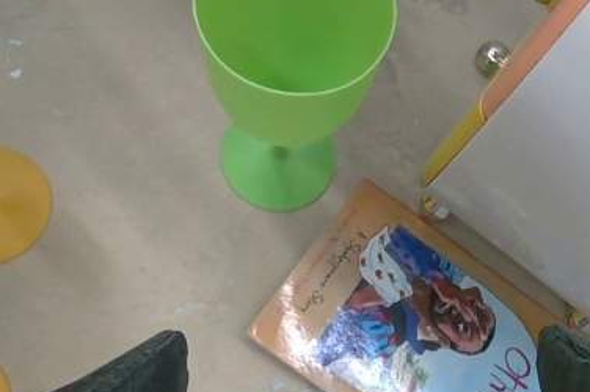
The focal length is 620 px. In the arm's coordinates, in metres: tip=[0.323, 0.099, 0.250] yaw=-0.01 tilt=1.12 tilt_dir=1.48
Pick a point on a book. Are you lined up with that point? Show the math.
Book: pixel (415, 334)
Going straight down, the gripper lands at: (292, 382)
Offset right in the picture ≈ 0.076 m
Offset up in the picture ≈ 0.029 m
Picture right, in the arm's axes = (cos(yaw), sin(yaw)) = (cos(-0.01), sin(-0.01)) = (1.000, -0.010)
Picture up, in the arm's axes = (-sin(yaw), cos(yaw)) = (0.010, 1.000)
Move = offset right × picture right + offset up × picture up = 0.076 × (1.000, -0.010) + 0.029 × (0.010, 1.000) = (0.076, 0.028) m
New position = tip + move = (0.323, 0.099) + (0.076, 0.028) = (0.399, 0.127) m
Length of the move = √(0.076² + 0.028²) = 0.081 m
Lined up (within 0.02 m)? 0.081 ≥ 0.02, so no
